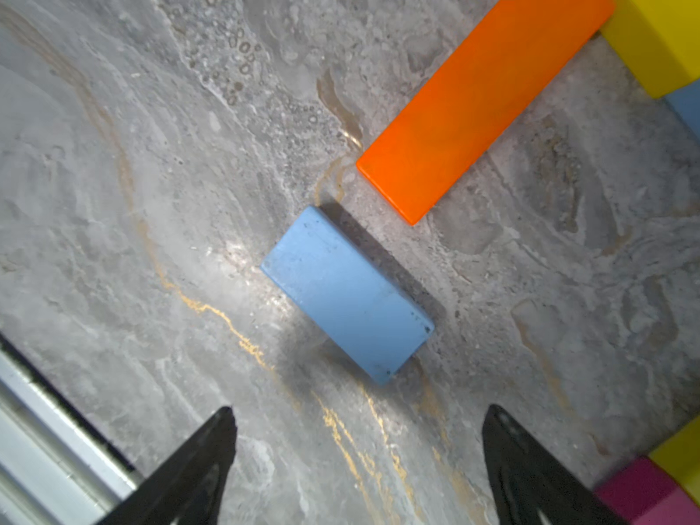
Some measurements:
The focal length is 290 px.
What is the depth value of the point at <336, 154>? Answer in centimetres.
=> The point at <336, 154> sits about 11.3 cm away.
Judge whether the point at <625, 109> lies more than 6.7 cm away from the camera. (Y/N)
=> Y
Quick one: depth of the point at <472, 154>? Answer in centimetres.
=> Maybe 9.5 cm.
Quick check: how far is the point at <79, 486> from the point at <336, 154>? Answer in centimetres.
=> 17.5 cm
